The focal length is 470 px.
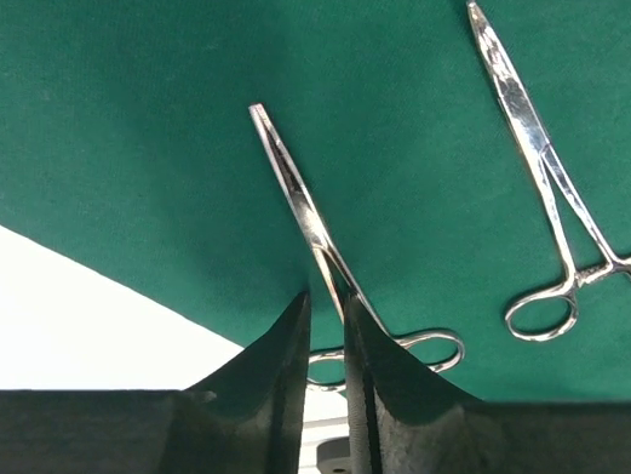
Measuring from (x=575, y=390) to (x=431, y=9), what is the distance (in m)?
0.177

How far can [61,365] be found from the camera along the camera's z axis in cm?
17.6

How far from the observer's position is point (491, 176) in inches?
4.52

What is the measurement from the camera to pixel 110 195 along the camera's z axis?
117mm

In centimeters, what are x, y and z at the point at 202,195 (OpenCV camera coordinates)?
(-2.8, -1.0, 11.7)

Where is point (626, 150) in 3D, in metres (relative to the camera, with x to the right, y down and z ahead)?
(0.074, -0.021, 0.110)

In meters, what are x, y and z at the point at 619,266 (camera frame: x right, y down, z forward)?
(0.092, 0.009, 0.138)

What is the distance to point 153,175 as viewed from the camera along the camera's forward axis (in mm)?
113

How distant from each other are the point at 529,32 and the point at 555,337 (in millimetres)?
116

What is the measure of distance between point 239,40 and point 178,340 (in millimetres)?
110

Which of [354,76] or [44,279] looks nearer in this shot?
[354,76]

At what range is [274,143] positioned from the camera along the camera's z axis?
0.347 feet

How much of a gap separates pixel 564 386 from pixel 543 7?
16.2 centimetres

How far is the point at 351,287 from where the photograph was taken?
142 millimetres

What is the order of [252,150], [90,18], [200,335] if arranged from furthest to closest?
[200,335]
[252,150]
[90,18]

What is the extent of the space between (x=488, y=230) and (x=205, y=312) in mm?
90

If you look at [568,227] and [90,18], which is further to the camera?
[568,227]

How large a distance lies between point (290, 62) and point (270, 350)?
0.190 feet

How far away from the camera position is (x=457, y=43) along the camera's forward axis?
9.1cm

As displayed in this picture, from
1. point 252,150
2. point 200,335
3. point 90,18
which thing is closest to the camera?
point 90,18

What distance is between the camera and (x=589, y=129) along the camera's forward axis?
10.5cm

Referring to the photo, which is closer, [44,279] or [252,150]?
[252,150]

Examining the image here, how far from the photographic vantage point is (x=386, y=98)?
0.099 m
